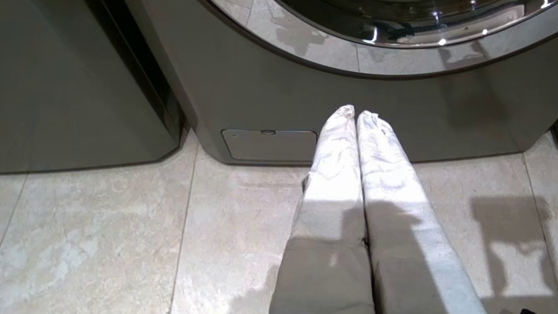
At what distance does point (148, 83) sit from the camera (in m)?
0.660

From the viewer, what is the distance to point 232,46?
489 millimetres

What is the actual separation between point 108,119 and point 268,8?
0.367 meters

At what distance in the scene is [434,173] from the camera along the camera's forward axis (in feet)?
2.493

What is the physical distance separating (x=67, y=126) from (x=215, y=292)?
361 millimetres

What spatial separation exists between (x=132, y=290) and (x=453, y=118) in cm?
60.9

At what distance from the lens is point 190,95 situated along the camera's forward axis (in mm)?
594

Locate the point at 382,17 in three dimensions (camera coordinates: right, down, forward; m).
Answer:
(0.119, -0.160, 0.449)

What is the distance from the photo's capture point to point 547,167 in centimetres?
74.1

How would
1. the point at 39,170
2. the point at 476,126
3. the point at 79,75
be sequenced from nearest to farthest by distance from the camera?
the point at 79,75 → the point at 476,126 → the point at 39,170

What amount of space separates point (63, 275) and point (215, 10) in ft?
1.856

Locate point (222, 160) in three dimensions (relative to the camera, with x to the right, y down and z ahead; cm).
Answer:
(-10.6, 0.5, 78.2)

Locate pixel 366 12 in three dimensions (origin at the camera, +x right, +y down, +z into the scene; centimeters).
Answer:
(10.0, -16.6, 44.8)

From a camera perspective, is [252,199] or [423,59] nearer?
[423,59]

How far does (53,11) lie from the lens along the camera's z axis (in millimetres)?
472

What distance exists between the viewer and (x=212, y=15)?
0.444 meters

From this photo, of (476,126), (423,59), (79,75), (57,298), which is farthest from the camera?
(57,298)

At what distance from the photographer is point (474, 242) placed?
68.9 cm

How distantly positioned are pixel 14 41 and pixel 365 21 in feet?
1.364

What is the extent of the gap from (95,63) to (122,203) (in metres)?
0.321

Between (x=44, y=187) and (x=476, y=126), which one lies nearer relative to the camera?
(x=476, y=126)

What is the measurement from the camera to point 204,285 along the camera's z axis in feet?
2.322
